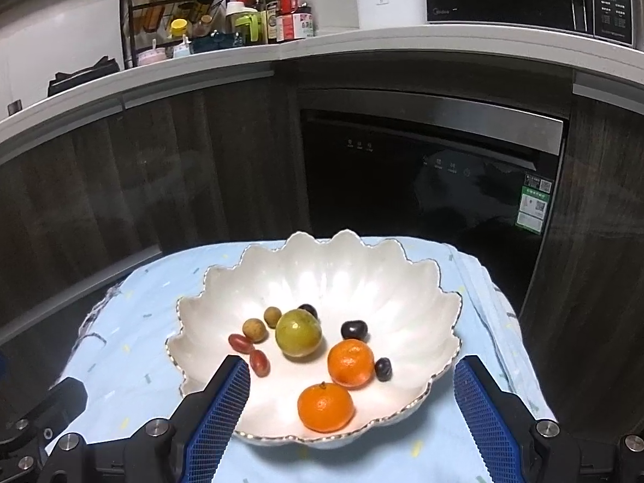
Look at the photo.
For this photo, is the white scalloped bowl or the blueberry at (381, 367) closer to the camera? the blueberry
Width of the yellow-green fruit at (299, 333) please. 46 millimetres
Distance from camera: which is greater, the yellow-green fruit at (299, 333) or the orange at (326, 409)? the yellow-green fruit
